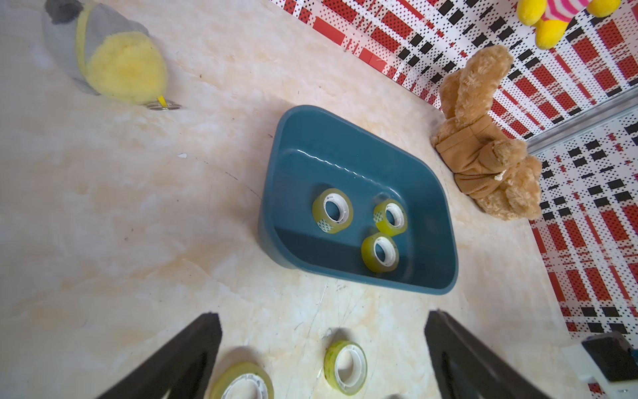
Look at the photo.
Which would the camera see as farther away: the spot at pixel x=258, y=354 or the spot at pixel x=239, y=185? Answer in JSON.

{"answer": "spot at pixel x=239, y=185"}

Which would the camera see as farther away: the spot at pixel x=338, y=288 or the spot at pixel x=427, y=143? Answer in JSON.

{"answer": "spot at pixel x=427, y=143"}

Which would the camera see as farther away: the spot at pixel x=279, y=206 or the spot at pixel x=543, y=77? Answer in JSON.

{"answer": "spot at pixel x=543, y=77"}

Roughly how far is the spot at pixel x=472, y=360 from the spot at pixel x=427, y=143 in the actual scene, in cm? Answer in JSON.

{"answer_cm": 47.4}

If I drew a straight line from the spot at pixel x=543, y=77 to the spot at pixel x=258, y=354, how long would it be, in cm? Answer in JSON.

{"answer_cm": 77.6}

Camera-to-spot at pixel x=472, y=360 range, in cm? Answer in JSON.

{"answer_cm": 6.8}

